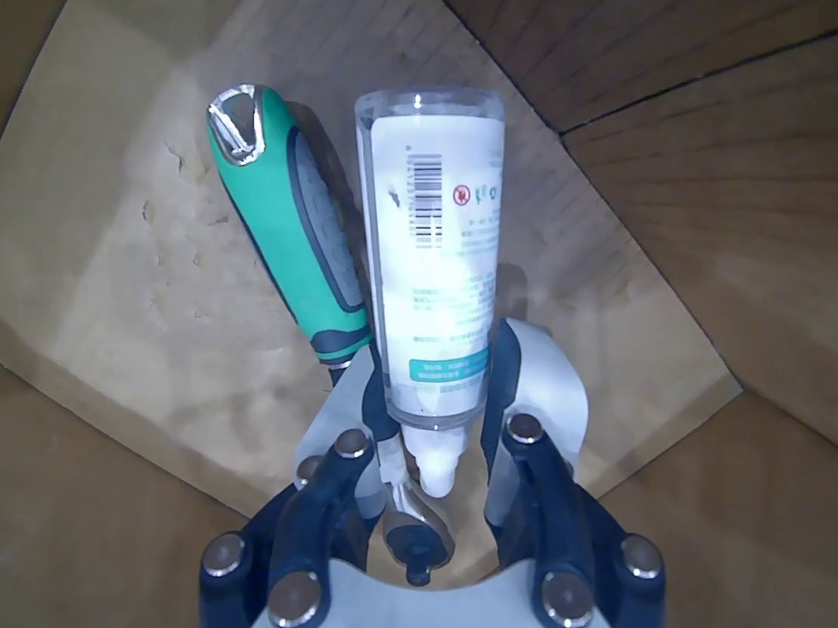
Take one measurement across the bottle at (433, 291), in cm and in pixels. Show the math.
Physical span ≈ 3.6 cm
Edges: (372, 296), (495, 287)
Apparent span = √((495 − 372)² + (296 − 287)²) = 123 px
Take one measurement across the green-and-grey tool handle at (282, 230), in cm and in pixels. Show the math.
Physical span ≈ 2.7 cm
Edges: (254, 244), (333, 206)
Apparent span = √((333 − 254)² + (244 − 206)²) = 88 px
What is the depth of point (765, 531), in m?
0.130
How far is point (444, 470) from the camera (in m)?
0.128
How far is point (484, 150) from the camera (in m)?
0.096
